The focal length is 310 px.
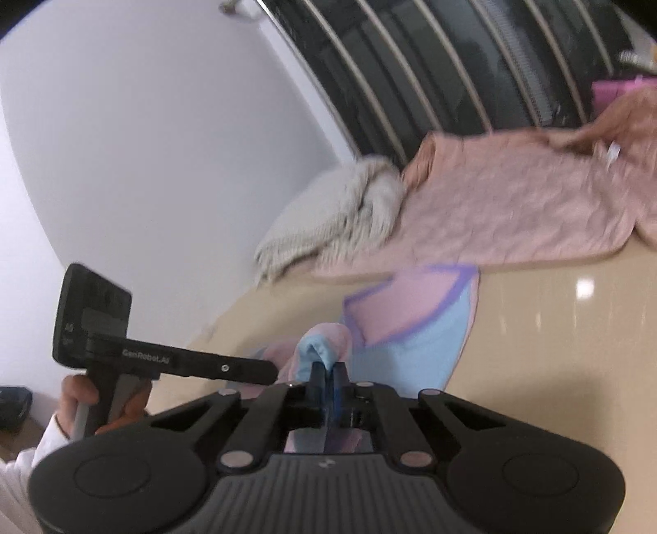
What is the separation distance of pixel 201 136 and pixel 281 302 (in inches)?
18.78

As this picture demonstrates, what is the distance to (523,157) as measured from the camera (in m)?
0.505

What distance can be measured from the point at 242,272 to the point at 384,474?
683 mm

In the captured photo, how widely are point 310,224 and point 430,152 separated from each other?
395 millimetres

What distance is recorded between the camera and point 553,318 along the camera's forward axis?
0.182 meters

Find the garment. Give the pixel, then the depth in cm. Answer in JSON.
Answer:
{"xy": [415, 325], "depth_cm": 27.0}

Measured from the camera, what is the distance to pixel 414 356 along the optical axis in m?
0.233

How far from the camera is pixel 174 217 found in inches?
22.69

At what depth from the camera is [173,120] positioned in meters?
0.564

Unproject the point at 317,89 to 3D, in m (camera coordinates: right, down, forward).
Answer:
(-0.040, -0.689, 0.844)

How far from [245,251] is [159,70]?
0.546 m

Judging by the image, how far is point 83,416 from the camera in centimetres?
17.2

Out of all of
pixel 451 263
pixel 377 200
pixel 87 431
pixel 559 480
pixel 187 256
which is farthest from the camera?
pixel 187 256

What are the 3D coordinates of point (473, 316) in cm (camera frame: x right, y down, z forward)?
(12.1, 1.6, 23.7)

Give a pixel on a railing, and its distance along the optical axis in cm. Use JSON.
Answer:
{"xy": [431, 70], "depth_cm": 60.9}

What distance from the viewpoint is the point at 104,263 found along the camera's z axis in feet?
1.531

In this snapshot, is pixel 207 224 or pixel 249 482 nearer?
pixel 249 482

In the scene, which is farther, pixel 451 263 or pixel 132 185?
pixel 132 185

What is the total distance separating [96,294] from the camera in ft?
0.667
